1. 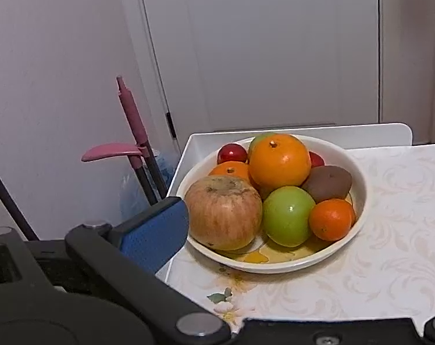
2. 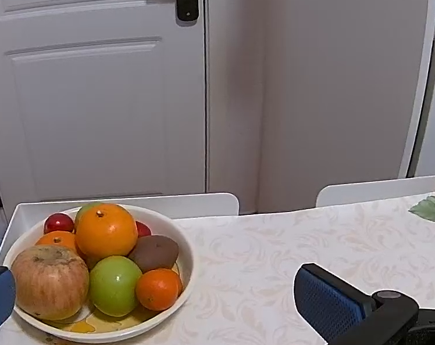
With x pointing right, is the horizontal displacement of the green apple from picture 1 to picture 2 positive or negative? Negative
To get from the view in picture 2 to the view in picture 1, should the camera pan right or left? Left
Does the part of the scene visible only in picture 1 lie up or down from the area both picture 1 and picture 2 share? Down
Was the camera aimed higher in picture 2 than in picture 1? Yes
